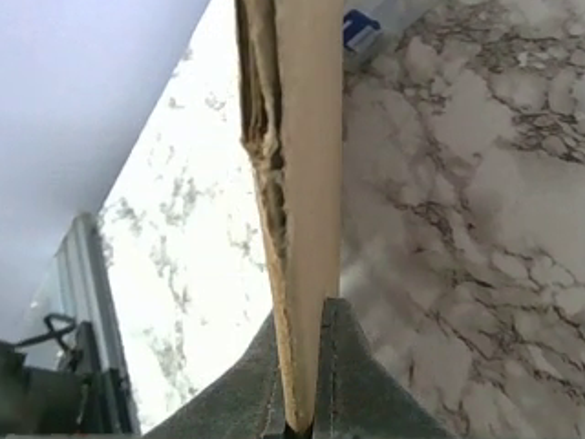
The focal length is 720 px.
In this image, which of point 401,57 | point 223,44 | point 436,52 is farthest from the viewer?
point 223,44

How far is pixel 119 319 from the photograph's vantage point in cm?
70.3

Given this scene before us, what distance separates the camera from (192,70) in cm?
74.5

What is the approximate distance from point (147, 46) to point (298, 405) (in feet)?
2.573

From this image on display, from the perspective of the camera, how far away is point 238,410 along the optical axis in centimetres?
8.7

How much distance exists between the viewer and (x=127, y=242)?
2.468ft

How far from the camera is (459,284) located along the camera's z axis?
349 mm

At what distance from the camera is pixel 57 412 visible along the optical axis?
2.140 ft

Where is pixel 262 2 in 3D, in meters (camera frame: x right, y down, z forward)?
(-0.003, -0.022, 0.074)

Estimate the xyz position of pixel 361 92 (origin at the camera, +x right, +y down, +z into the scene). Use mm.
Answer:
(46, -84, 474)

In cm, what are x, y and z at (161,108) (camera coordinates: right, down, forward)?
(-13.9, -11.9, 78.5)

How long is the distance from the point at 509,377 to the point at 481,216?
83 millimetres

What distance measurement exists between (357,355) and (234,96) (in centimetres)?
55.0

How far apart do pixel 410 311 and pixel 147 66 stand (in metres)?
0.561

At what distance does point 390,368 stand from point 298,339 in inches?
11.40

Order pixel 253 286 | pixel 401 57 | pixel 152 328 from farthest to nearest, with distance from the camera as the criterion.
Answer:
pixel 152 328 → pixel 253 286 → pixel 401 57

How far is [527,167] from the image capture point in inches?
13.21

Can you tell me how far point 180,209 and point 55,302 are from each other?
297mm

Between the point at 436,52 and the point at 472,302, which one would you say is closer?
the point at 472,302

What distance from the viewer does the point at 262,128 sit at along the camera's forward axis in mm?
80

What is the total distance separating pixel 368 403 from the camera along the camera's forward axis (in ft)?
0.288

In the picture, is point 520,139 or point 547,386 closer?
point 547,386

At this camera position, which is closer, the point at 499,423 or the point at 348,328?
the point at 348,328
